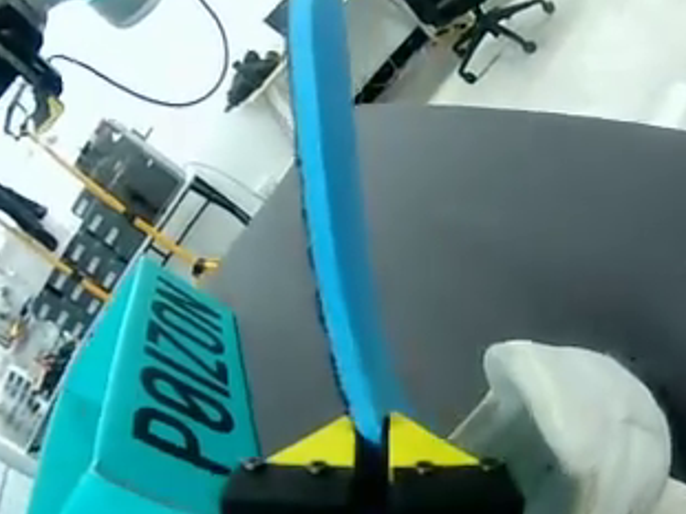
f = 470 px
Prompt: Which one is closer to the lens, the surface at column 166, row 51 or the shoe at column 587, row 448, in this image?
Response: the shoe at column 587, row 448

Prompt: Which one is closer to the lens, the surface at column 457, row 5 or the surface at column 625, row 444, in this image?
Response: the surface at column 625, row 444

Prompt: Which one is closer to the lens, the surface at column 118, row 422 or the surface at column 111, row 118, in this image?
Response: the surface at column 118, row 422

